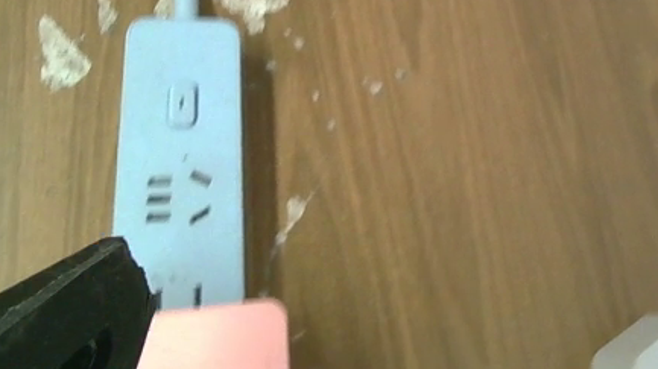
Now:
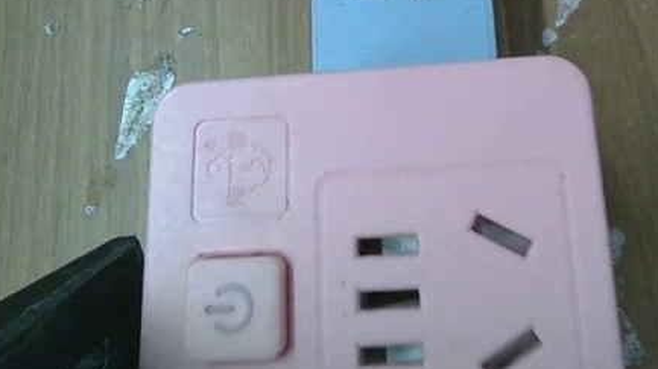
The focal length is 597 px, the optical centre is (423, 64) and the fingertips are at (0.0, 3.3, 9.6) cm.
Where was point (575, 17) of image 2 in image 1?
[298, 225]
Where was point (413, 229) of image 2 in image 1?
out of view
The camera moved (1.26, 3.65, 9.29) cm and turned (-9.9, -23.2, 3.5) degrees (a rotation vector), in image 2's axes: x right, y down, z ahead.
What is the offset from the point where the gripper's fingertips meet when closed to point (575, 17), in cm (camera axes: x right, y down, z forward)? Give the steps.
In image 1: (298, 225)
Lens distortion: small
With the camera's turn undone = (298, 225) rotated by (9.9, 23.2, -3.5) degrees = (550, 117)
Shift in y = 117 − 17 = 100 px
Pixels from centre = 117 − 64 = 53 px
Depth = (focal length × move down − pixels from centre × move ahead) ÷ shift = (597 × 3.65 − 53 × 9.29) ÷ 100 = (2179.05 − 492.37) ÷ 100 = 1686.68 ÷ 100 = 16.9 cm
Right of the camera = (x − centre x) × depth ÷ focal length = (575 − 423) × 16.9 ÷ 597 = 4.3 cm
Down from the camera = (y − centre y) × depth ÷ focal length = (17 − 64) × 16.9 ÷ 597 = -1.3 cm
Offset = (right, down, depth) − fingertips = (4.3, -1.3, 16.9) − (0.0, 3.3, 9.6) = (4.3, -4.6, 7.3) cm
Between the fingers? no
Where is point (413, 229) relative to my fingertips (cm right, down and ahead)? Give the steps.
In image 1: out of view, so can't triangulate
Estimated depth ≈ 7.3 cm
Right of the camera = (x − centre x) × depth ÷ focal length = (413 − 423) × 7.3 ÷ 597 = -0.1 cm
Down from the camera = (y − centre y) × depth ÷ focal length = (229 − 64) × 7.3 ÷ 597 = 2.0 cm
Offset = (right, down, depth) − fingertips = (-0.1, 2.0, 7.3) − (0.0, 3.3, 9.6) = (-0.1, -1.3, -2.3) cm
Between the fingers? no
